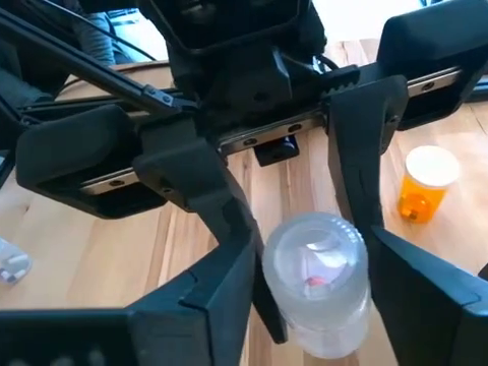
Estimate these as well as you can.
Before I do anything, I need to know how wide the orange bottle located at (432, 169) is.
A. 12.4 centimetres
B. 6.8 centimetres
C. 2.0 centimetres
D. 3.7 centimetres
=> D.
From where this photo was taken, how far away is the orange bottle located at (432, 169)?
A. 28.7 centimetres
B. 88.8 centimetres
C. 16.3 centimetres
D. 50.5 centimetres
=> A.
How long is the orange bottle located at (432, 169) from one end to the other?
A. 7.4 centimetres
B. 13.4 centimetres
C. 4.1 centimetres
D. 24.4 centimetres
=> A.
